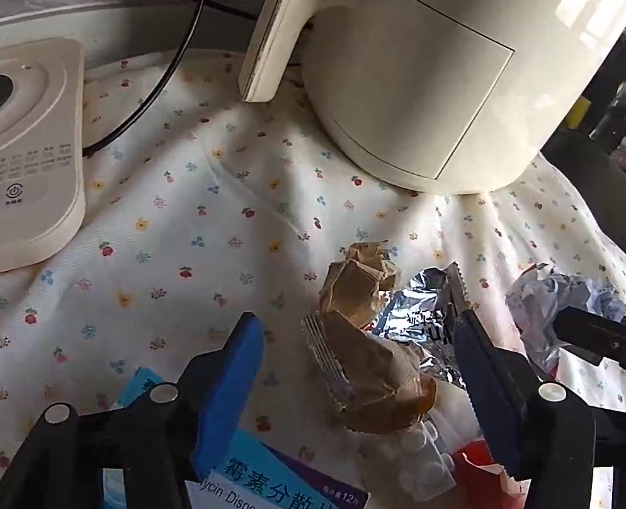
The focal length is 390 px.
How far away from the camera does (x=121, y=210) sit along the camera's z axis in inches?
7.89

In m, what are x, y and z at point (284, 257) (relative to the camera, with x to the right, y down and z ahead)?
(-0.016, 0.002, 0.213)

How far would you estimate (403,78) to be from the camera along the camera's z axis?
8.41 inches

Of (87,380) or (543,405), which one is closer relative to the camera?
(543,405)

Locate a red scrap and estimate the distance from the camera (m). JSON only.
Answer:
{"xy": [483, 470], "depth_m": 0.145}

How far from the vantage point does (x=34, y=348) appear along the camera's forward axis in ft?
0.477

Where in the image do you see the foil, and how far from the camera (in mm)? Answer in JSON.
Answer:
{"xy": [418, 314], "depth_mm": 195}

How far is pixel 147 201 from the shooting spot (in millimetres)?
210

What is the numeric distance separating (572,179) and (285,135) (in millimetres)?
580

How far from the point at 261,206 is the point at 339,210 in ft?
0.176

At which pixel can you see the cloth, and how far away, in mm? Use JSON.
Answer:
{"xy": [206, 220], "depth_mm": 221}

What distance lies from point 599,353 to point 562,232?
19.8cm

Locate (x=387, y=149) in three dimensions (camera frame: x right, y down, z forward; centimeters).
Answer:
(5.0, -7.0, 25.0)

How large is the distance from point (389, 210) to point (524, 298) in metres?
0.116

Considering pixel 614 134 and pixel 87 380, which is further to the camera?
pixel 614 134

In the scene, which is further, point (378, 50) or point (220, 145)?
point (220, 145)

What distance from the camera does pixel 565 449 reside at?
0.166ft

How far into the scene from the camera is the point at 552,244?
0.987ft

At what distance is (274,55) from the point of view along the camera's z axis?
0.772 feet

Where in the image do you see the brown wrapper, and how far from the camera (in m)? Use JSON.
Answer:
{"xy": [369, 360], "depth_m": 0.147}

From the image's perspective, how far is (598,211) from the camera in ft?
1.832
